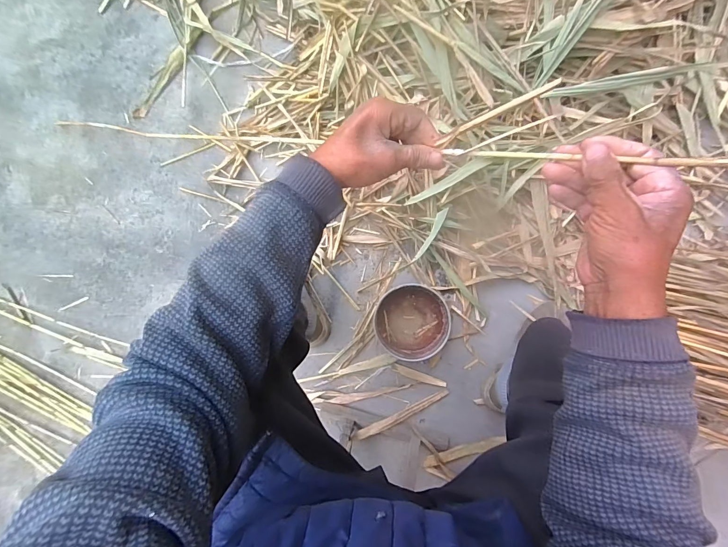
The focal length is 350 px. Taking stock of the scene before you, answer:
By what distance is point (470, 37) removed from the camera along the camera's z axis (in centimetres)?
62.2

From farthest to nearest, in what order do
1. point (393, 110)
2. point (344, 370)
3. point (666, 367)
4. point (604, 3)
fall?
point (344, 370) > point (604, 3) > point (393, 110) > point (666, 367)

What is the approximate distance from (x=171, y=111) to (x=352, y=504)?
94.1 cm

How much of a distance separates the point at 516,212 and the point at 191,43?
83.7 centimetres

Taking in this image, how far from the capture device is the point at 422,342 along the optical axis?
0.787 metres

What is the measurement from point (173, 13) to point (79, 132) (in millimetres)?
366

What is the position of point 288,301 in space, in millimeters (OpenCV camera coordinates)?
(-68, 26, 323)

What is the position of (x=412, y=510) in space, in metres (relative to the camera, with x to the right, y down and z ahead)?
(0.038, 0.187, 0.277)

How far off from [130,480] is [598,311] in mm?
351

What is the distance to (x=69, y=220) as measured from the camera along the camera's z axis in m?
0.894

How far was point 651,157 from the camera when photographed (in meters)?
0.271

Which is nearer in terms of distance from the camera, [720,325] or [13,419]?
[720,325]

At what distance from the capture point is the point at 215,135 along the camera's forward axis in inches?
33.11

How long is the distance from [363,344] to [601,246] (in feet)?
2.037

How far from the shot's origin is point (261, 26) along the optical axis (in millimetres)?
834

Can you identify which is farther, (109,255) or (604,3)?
(109,255)

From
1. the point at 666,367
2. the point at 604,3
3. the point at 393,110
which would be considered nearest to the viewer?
the point at 666,367

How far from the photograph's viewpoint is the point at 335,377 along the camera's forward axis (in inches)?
33.10

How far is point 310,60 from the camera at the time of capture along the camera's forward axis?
2.424ft

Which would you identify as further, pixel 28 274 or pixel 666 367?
pixel 28 274

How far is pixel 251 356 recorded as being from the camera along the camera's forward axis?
1.010ft

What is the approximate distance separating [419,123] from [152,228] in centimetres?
78.5

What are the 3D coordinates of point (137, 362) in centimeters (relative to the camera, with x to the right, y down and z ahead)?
(-16.8, 6.6, 26.6)
